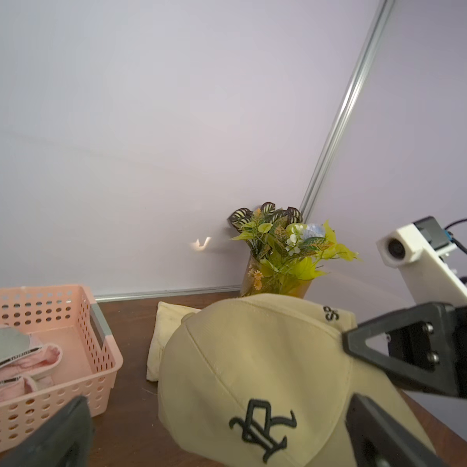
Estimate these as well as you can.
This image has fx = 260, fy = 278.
How far are the tips of the gripper jaws from the black embroidered logo @ (252, 429)?
=> 11.6 cm.
